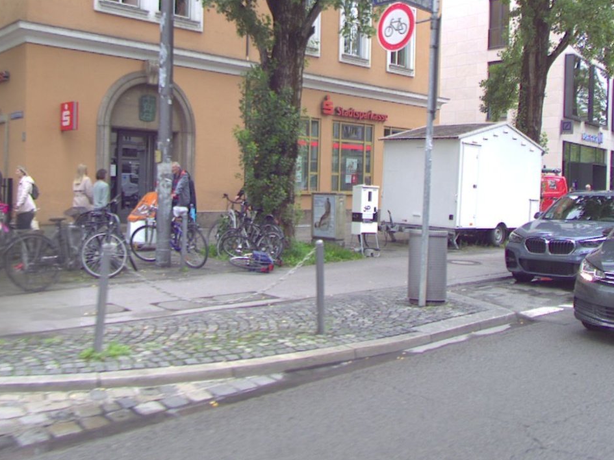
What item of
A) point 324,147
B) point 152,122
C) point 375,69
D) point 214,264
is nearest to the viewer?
point 214,264

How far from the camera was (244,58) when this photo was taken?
18.9m

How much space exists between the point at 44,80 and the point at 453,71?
90.7 ft

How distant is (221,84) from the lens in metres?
18.7

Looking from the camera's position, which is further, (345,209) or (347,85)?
(347,85)

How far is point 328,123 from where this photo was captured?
22.2 m

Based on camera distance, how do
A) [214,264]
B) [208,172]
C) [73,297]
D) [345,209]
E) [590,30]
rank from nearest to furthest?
[73,297]
[214,264]
[345,209]
[590,30]
[208,172]

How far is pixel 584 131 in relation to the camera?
3650cm

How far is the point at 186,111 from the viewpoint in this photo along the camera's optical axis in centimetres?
1785

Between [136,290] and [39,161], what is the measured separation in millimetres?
8169

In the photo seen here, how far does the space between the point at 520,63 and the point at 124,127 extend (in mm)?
12018

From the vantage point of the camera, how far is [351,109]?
2283 centimetres

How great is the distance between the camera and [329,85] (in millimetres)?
22069

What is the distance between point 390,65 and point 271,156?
13.6 metres

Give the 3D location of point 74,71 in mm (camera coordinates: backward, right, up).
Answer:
(-15490, -5811, 3822)

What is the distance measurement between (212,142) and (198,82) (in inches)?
68.8

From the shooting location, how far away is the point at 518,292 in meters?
9.95

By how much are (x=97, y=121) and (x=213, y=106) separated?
374 centimetres

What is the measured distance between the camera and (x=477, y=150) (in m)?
16.0

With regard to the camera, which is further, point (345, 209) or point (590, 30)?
point (590, 30)

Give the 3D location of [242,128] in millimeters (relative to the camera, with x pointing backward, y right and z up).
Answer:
(-11868, -1219, 1823)

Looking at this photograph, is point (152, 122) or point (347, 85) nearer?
point (152, 122)

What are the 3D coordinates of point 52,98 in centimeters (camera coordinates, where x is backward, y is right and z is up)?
(-1517, -622, 310)
